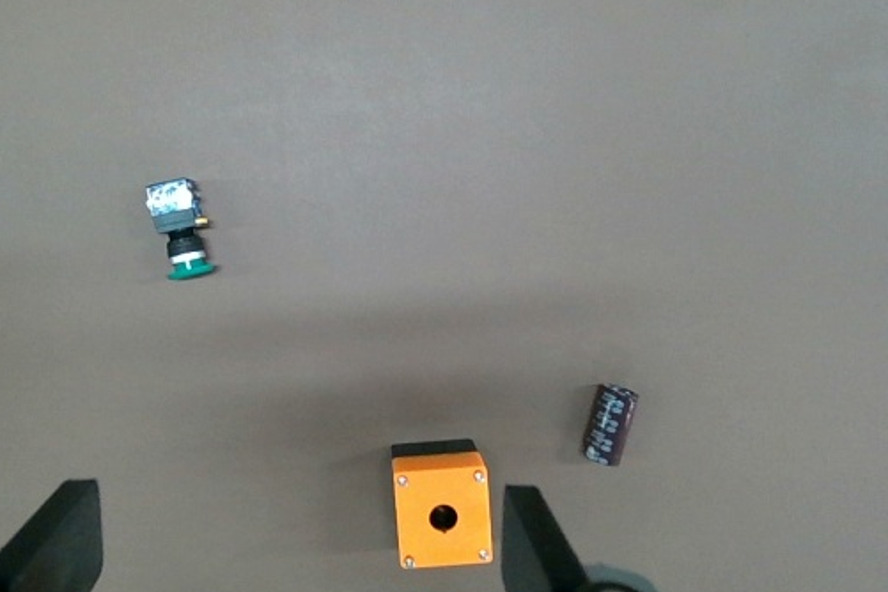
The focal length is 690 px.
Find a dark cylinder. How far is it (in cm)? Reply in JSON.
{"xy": [608, 422], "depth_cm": 56.0}
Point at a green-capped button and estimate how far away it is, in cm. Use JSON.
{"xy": [179, 236], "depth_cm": 55.3}
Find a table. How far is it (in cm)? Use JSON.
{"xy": [296, 525], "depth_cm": 59.6}
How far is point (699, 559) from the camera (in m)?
0.59
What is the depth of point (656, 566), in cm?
59.3
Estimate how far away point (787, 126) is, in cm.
55.9
